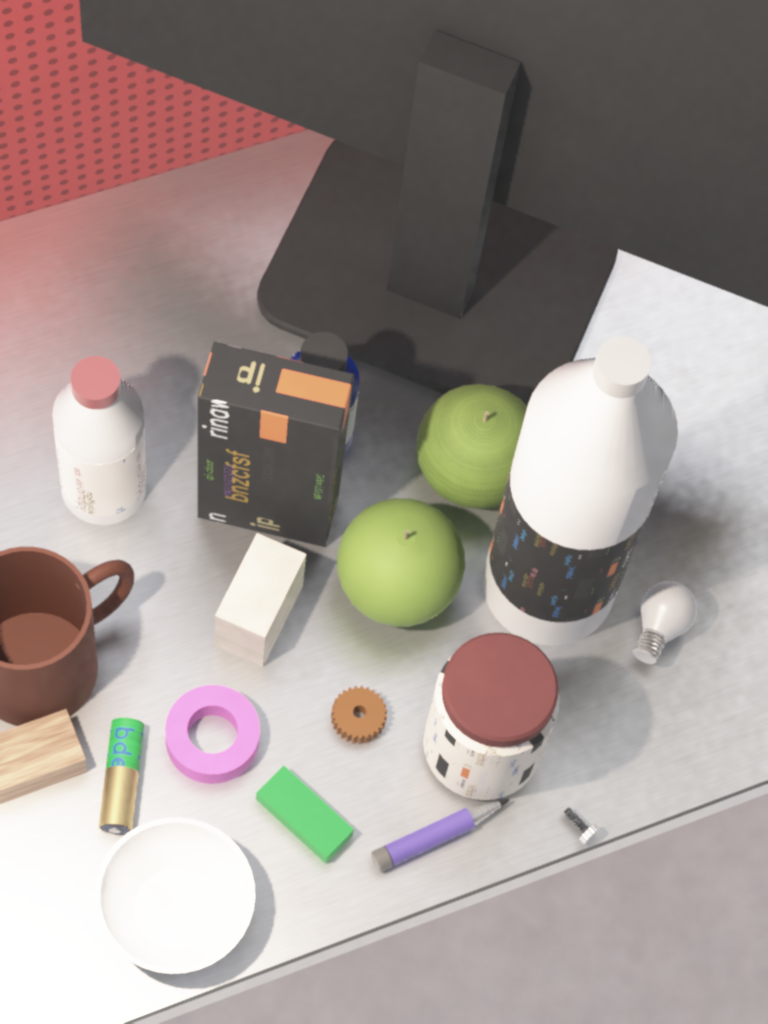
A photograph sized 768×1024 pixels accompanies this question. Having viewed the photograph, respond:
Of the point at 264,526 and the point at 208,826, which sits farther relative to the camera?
the point at 264,526

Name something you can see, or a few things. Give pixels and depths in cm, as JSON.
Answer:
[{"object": "battery", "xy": [121, 776], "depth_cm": 151.2}, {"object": "bowl", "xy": [174, 895], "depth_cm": 150.0}]

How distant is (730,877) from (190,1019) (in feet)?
1.650

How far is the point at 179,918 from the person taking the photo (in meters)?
1.494

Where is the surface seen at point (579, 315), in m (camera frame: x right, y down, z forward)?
(0.135, -0.136, 1.685)

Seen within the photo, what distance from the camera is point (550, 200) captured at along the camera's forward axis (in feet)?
5.111

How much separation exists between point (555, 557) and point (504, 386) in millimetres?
222

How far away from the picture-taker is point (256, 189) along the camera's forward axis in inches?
67.75

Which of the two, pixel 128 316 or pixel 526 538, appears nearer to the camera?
pixel 526 538

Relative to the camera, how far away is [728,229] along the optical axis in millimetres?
1508

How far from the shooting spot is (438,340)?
1.669 m

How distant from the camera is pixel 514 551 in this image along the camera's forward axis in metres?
1.500

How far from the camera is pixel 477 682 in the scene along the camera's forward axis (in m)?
1.458

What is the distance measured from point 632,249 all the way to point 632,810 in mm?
359

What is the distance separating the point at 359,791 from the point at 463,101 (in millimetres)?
435

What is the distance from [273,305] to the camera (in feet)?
5.483

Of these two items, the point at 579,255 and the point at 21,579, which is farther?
the point at 579,255

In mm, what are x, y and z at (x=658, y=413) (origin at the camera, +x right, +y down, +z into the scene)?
(154, -55, 1371)
